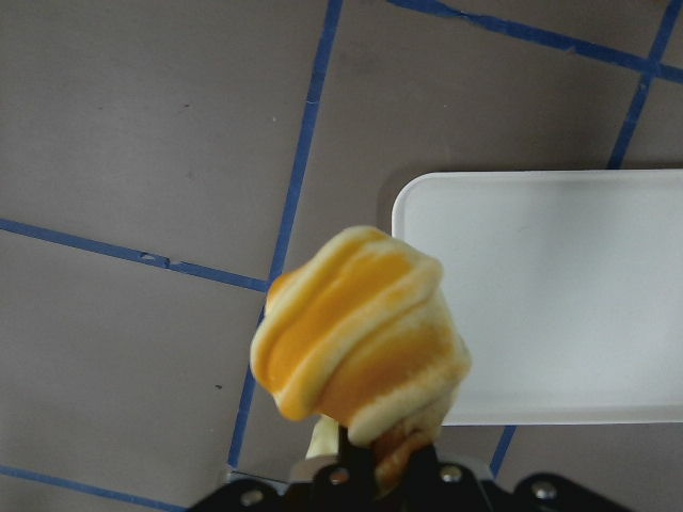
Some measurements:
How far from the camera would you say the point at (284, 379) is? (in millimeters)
137 millimeters
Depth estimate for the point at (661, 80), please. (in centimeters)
36.3 centimeters
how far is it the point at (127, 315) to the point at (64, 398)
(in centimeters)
10.5 centimeters
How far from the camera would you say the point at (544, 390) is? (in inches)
16.9 inches
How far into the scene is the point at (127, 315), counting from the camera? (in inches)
16.6 inches
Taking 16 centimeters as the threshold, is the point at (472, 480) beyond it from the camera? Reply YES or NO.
NO
